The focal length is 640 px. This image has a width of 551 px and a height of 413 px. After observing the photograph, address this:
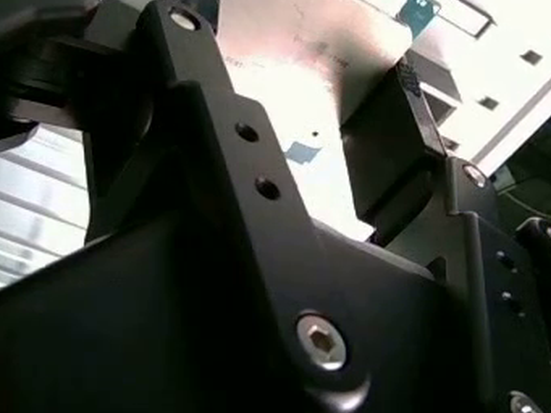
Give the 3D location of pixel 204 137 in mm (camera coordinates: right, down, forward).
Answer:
(-10, -9, 86)

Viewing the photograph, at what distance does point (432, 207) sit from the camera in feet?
0.410

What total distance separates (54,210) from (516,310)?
1.413ft

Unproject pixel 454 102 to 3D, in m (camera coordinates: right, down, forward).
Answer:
(0.103, -0.060, 0.370)

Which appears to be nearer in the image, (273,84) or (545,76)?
(273,84)

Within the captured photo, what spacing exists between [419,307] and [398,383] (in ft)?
0.054

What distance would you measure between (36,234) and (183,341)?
18.00 inches

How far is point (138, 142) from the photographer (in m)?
0.103

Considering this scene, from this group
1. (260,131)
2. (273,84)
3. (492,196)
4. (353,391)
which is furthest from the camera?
(273,84)

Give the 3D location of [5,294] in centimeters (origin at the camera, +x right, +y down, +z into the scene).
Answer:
(-2.8, 0.9, 6.5)

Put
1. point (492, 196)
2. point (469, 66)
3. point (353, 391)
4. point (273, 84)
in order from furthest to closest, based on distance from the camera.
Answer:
point (469, 66), point (273, 84), point (492, 196), point (353, 391)

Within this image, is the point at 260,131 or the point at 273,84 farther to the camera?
the point at 273,84

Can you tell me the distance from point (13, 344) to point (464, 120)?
41.0 cm

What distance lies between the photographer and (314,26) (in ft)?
0.465

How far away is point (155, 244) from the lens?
79 millimetres

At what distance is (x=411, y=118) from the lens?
14.2 cm

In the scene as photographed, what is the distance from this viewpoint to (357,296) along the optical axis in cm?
9.0

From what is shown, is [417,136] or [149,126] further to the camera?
[417,136]

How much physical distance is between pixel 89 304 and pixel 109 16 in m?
0.063

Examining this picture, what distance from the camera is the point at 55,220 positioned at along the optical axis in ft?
1.588

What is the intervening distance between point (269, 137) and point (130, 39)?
35 mm

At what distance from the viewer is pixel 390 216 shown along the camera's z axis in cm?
13.8

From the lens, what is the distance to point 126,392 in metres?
0.063
